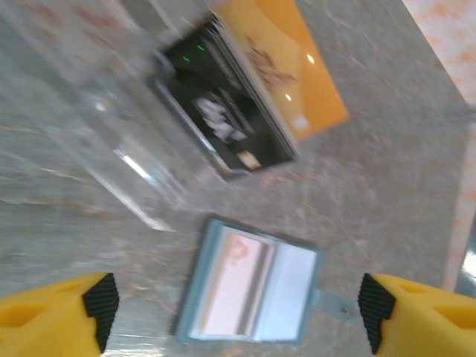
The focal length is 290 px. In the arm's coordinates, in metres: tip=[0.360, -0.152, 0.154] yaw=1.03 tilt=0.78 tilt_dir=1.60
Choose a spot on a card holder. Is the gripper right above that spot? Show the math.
Card holder: pixel (253, 290)
Where the gripper would land: (110, 220)
Gap right in the picture ≈ 0.121 m
Gap up in the picture ≈ -0.081 m
Picture right, in the arm's axes = (cos(yaw), sin(yaw)) = (cos(1.03), sin(1.03)) = (0.515, 0.857)
Picture up, in the arm's axes = (-sin(yaw), cos(yaw)) = (-0.857, 0.515)
Move = gap right * picture right + gap up * picture up = 0.121 * (0.515, 0.857) + (-0.081) * (-0.857, 0.515) = (0.132, 0.062) m
Target = tip + move = (0.360, -0.152) + (0.132, 0.062) = (0.492, -0.090) m
Distance to move = sqrt(0.132^2 + 0.062^2) = 0.146 m
Lined up (within 0.02 m)? 0.146 >= 0.02, so no
